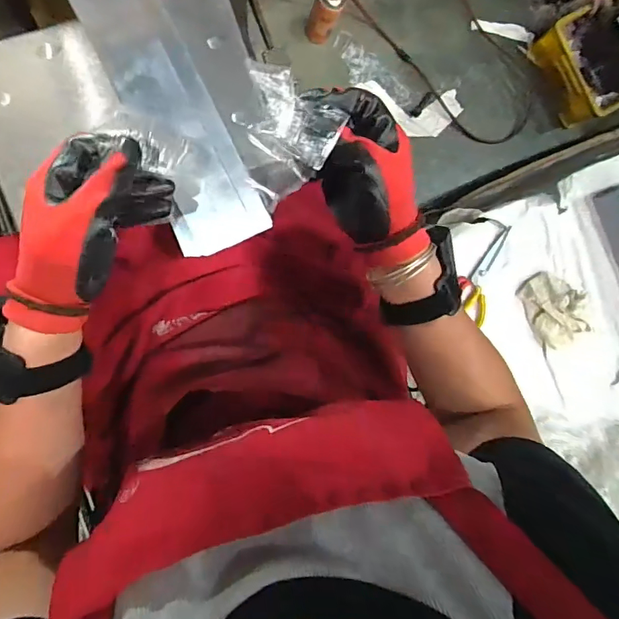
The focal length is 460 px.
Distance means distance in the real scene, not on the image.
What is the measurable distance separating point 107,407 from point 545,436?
82.6 centimetres

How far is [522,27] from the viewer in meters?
1.206

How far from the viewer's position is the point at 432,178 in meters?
1.163

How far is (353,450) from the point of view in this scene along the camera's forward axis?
29.1 centimetres

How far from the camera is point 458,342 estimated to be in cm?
41.1

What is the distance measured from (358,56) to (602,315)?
32.15 inches

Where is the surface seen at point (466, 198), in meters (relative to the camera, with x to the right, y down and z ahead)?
(0.379, -0.273, 1.090)

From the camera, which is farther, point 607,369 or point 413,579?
point 607,369

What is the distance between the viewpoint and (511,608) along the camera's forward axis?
0.716 ft

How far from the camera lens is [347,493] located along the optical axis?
0.259 metres

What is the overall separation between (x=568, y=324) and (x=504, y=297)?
11.8 cm

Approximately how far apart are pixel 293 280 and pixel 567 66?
1130 millimetres

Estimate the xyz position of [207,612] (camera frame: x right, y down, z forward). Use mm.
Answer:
(-48, 141, 229)

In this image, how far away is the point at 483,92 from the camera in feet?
4.478

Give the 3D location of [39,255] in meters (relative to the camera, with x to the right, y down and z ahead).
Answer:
(-0.174, -0.036, 0.292)

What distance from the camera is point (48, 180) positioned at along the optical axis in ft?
0.997

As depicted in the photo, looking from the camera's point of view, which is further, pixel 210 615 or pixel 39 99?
pixel 39 99

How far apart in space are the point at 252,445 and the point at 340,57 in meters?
1.055

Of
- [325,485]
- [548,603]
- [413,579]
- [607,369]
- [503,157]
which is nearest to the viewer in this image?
[548,603]

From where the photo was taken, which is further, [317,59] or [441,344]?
[317,59]

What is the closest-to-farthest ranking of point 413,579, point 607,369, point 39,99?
point 413,579 < point 39,99 < point 607,369

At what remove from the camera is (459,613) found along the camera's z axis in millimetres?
223

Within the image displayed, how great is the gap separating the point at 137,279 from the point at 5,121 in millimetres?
242
